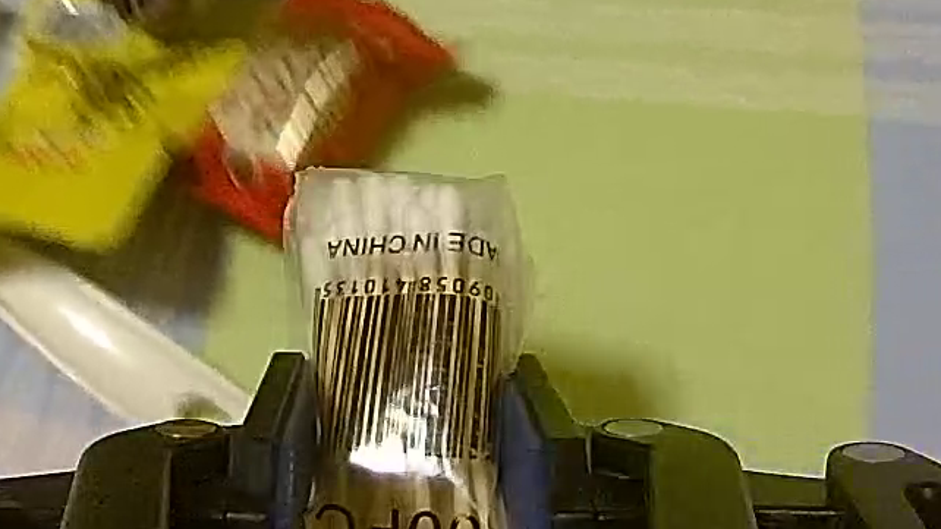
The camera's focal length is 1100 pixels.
Prompt: Give your best guess for how wide the red snack wrapper is.
Response: 0.035 m

Prompt: Please tell me how long the red snack wrapper is.
Response: 0.060 m

